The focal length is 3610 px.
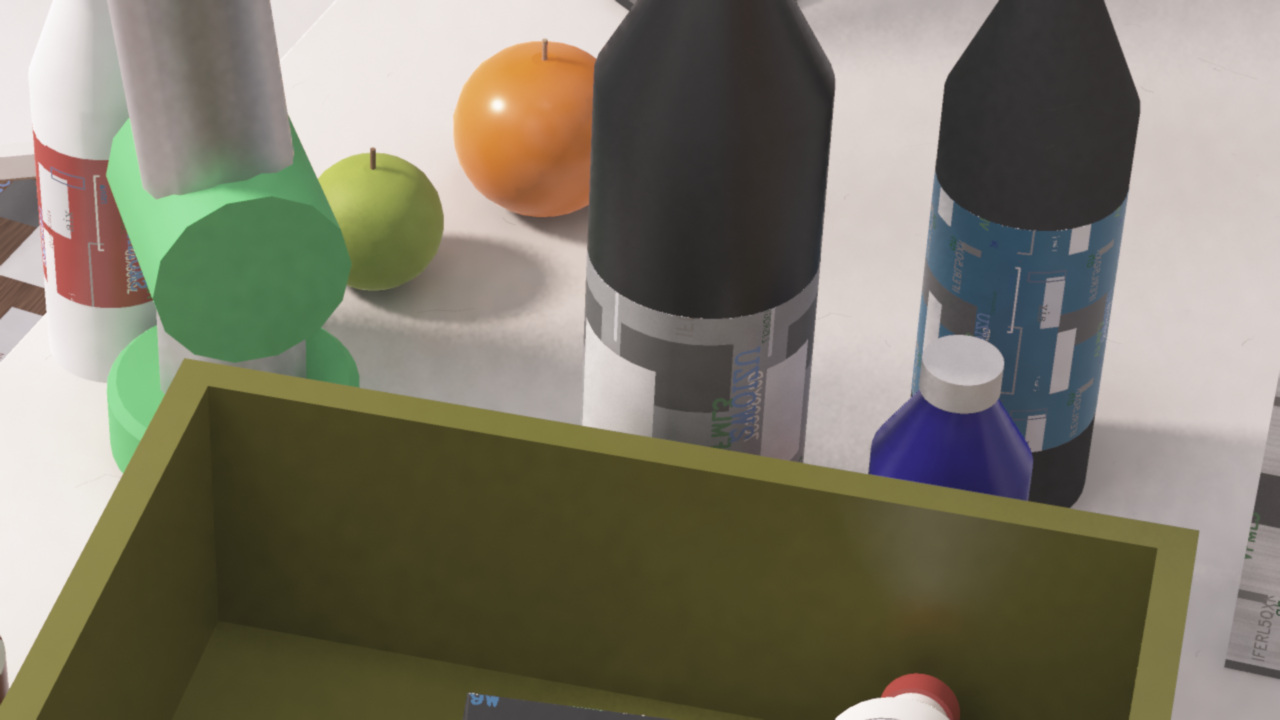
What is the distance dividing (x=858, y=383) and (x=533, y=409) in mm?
141

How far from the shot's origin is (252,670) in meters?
1.388

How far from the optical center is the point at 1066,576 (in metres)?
1.302

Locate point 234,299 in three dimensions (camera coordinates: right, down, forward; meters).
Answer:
(-0.157, -0.023, 1.402)

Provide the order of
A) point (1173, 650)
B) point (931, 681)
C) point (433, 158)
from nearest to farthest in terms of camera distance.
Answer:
point (1173, 650), point (931, 681), point (433, 158)

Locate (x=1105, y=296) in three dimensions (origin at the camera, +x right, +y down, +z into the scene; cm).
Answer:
(18.4, -2.5, 142.4)

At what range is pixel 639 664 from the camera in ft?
4.508

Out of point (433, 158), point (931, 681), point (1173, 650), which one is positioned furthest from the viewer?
point (433, 158)

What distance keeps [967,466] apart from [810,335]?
85 mm

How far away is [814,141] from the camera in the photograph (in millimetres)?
1298

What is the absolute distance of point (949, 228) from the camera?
140.6 centimetres

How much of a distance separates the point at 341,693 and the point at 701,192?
24.8 centimetres

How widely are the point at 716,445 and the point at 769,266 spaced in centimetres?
8.2

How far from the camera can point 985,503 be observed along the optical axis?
4.269 feet

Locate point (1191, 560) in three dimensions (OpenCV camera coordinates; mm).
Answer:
(196, 71, 1281)

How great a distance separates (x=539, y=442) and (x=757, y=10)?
178 millimetres

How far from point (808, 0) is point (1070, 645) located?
0.551 m

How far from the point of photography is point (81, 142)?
1.453 metres

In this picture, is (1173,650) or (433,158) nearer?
(1173,650)

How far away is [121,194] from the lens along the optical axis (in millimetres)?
1430

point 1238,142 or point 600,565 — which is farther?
point 1238,142

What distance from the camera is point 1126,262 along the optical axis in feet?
5.331
